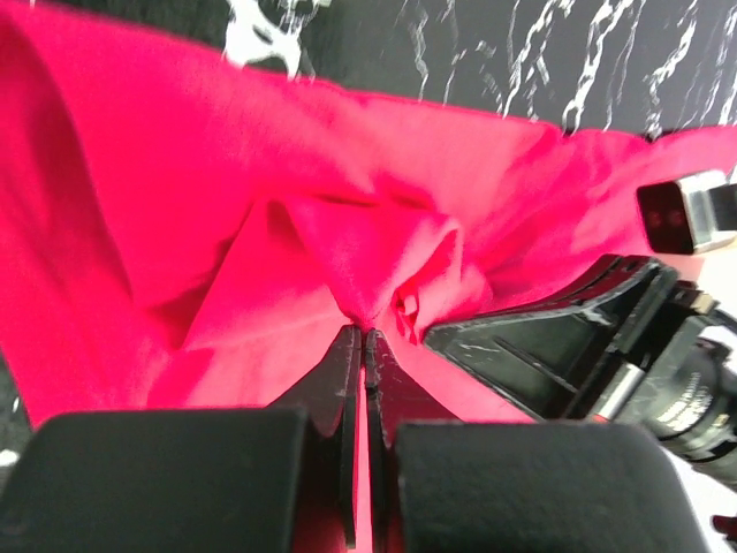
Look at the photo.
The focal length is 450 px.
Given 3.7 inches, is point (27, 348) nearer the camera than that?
nope
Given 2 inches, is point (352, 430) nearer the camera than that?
nope
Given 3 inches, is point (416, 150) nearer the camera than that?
nope
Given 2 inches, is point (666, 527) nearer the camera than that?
yep
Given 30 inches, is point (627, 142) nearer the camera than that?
yep
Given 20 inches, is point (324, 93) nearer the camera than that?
yep
